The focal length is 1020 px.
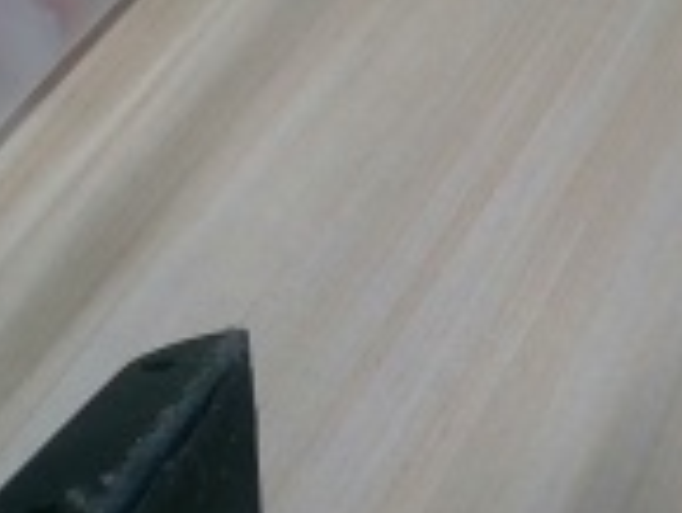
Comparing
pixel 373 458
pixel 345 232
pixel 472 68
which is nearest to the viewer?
pixel 373 458

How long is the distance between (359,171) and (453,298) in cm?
2.9

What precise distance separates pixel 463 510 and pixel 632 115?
8.5 cm

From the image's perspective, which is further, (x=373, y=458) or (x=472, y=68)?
(x=472, y=68)

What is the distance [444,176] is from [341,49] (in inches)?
1.34

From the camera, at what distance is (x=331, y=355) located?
0.161 m

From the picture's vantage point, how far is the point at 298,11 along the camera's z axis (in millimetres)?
202

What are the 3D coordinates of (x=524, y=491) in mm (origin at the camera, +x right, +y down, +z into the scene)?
(27, 35, 149)

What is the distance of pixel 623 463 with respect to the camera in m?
0.151

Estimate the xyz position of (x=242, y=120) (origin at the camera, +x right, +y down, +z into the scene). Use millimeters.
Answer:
(-16, -24, 187)

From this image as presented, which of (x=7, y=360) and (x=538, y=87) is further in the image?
(x=538, y=87)

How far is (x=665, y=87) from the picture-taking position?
0.194 meters

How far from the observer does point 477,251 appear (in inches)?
6.78

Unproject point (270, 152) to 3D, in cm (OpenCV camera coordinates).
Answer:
(-1.1, -1.8, 18.3)

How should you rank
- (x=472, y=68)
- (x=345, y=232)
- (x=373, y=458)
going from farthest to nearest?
(x=472, y=68), (x=345, y=232), (x=373, y=458)

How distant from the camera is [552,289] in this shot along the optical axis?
168mm

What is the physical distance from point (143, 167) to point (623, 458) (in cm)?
9.3

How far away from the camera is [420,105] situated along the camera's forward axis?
0.190 metres

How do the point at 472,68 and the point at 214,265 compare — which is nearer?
the point at 214,265

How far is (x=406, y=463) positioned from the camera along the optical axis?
151mm

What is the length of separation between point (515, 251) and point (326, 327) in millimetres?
35

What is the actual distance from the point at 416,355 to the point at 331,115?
5.0 centimetres

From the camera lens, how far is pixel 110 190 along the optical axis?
178mm
